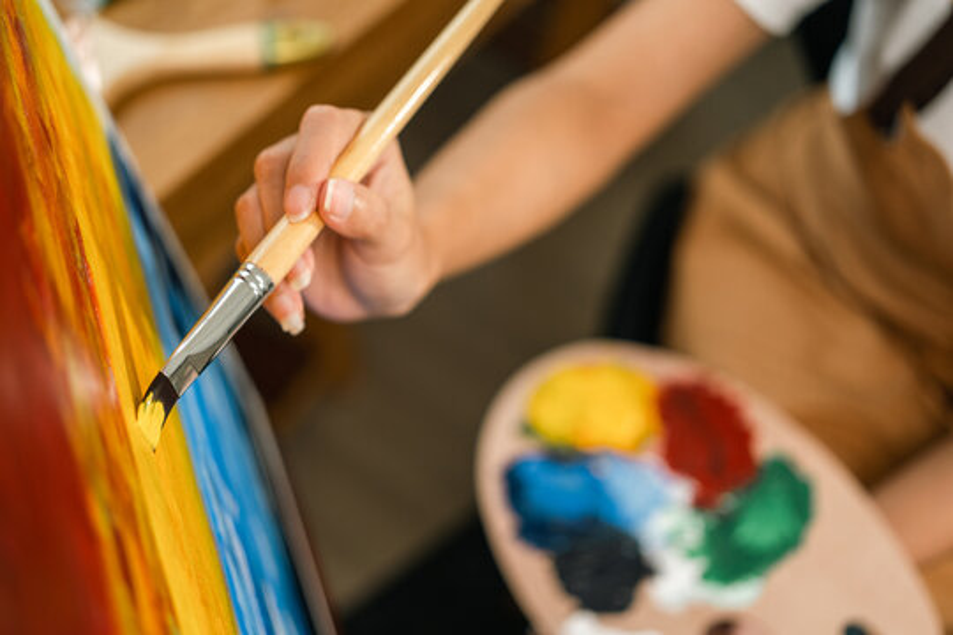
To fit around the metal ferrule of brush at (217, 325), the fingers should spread 0.011 m.
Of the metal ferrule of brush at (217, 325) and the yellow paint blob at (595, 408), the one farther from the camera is the yellow paint blob.
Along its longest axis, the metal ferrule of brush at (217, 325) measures 0.045 m.
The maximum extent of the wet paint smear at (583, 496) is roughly 0.082 m.
